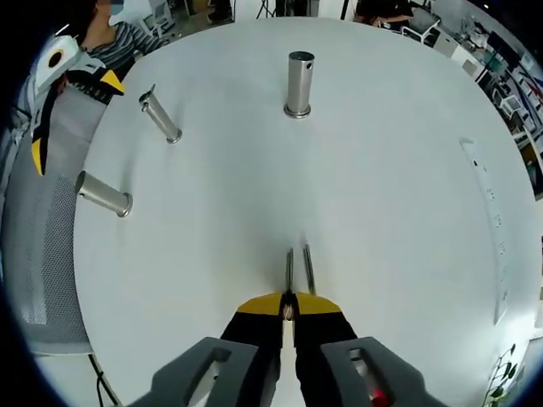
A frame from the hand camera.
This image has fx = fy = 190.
Operator: Depth to the cotter pin at (310, 270), please. Give it in inches. Just the number.
Robot: 4.8
Operator: How long would a straight line from the cotter pin at (310, 270) to the white table at (408, 154) be? Give it in inches. Just the number.
Robot: 5.9
Operator: Find the distance between point (290, 166) and point (306, 290). Give it in inches. Just the number.
Robot: 3.8
Operator: Let me check the distance from point (318, 175) to point (213, 151). Give it in inches. Just the number.
Robot: 3.7
Operator: Depth reading at the white table at (408, 154)? Give it in inches. Just the number.
Robot: 5.8
